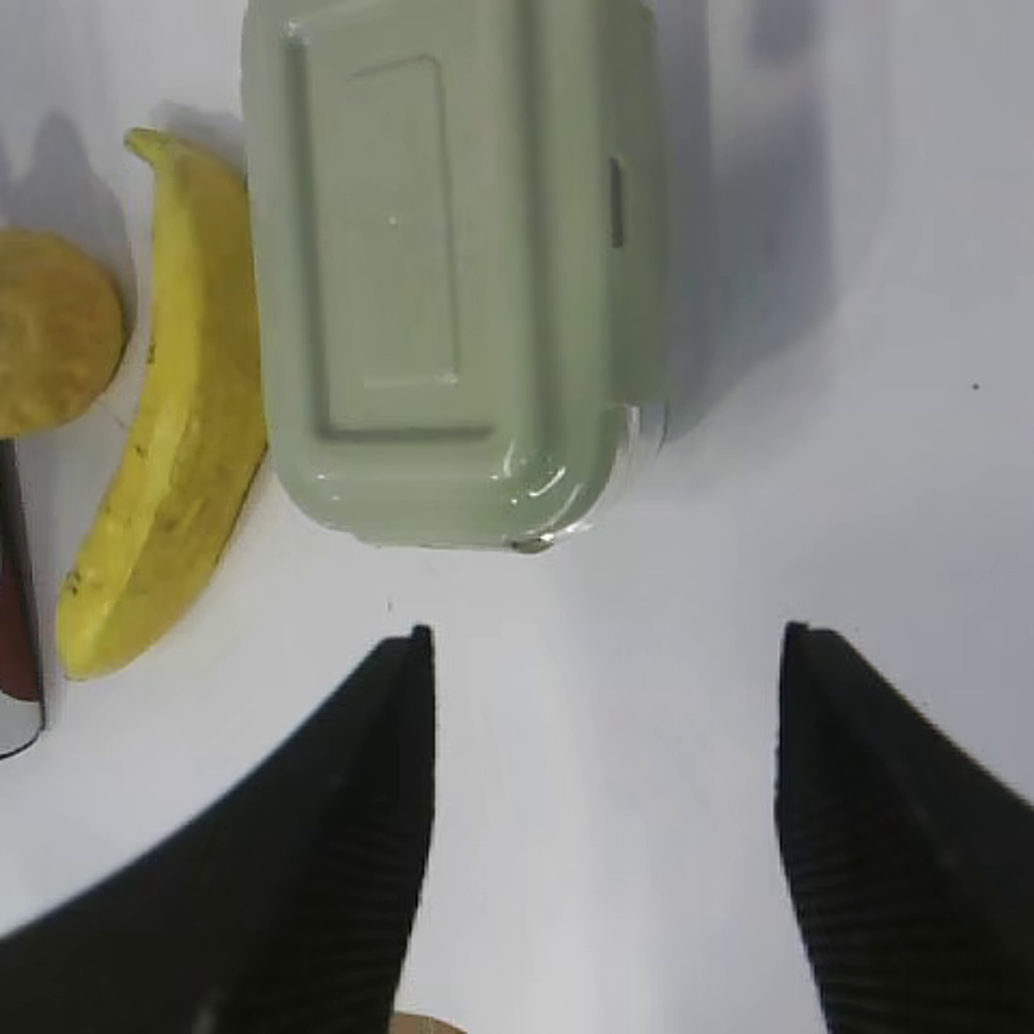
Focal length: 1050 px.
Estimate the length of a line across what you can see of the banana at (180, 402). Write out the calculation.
True span ~ 16.9 cm
Opposite edges: (144, 650), (217, 151)
Span in pixels = sqrt((217 - 144)**2 + (650 - 151)**2) = 504 px
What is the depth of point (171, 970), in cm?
6.1
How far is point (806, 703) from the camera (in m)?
0.10
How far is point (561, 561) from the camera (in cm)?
29.6
